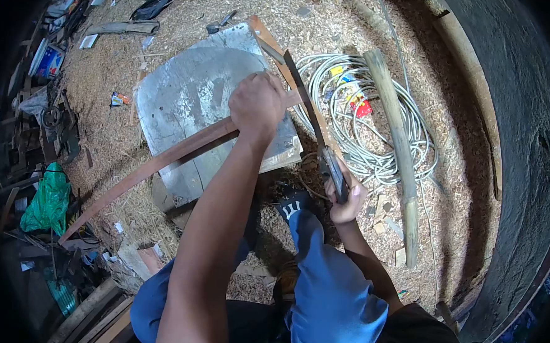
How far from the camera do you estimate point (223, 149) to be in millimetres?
367

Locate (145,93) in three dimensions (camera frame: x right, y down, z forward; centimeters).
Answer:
(-30.0, -17.9, 34.1)

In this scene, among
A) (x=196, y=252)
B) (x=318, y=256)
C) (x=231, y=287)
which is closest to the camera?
(x=196, y=252)

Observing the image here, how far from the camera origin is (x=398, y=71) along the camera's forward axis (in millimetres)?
446

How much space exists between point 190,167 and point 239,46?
271 mm

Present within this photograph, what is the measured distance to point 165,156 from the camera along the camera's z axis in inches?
13.81

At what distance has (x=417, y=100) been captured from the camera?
44.6 centimetres

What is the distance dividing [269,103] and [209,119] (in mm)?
139

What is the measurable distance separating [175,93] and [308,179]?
0.409 metres

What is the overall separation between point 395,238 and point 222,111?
2.299ft

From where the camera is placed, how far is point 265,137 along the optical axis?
295mm

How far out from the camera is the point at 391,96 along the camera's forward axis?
38.2 cm

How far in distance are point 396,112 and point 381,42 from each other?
10.27 inches

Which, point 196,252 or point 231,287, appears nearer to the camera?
point 196,252

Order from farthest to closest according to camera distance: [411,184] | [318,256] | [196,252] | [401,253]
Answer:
[401,253] → [411,184] → [318,256] → [196,252]

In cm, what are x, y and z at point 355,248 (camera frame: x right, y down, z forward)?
(16.6, 15.9, 34.9)

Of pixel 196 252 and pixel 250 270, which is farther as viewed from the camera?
pixel 250 270

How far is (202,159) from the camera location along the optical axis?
1.226ft

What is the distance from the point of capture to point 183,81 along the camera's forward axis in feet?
1.111

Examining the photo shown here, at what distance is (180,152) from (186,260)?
247 millimetres

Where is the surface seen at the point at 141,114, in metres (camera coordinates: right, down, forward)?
(-0.311, -0.133, 0.350)

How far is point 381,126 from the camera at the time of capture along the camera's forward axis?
1.676 feet

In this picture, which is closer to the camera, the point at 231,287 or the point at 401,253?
the point at 401,253
